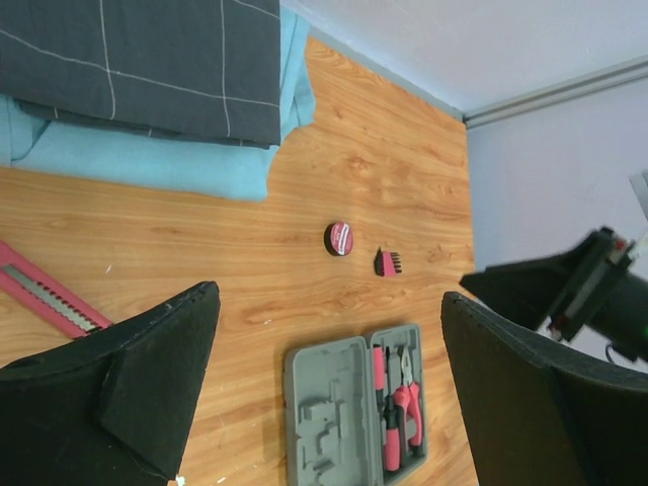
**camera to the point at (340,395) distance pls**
0.475 metres

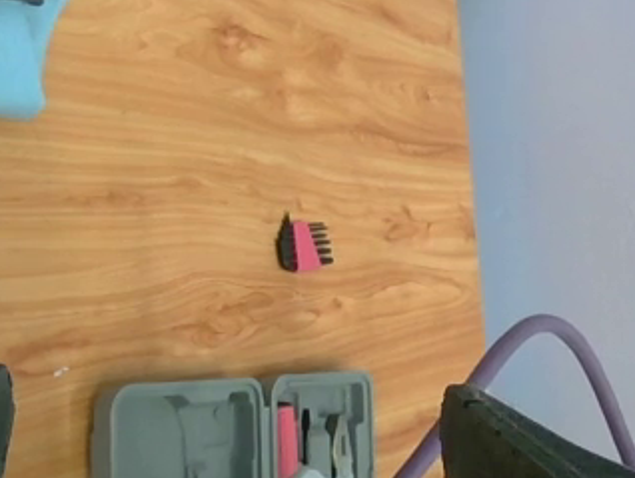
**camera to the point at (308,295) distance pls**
0.567 metres

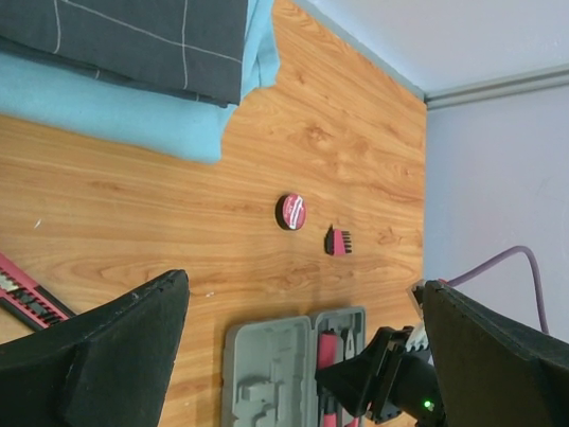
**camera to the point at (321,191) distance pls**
0.552 metres

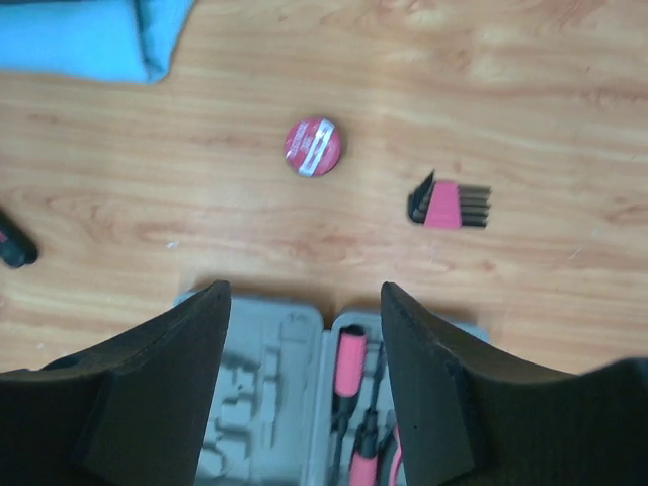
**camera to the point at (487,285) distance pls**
0.319 metres

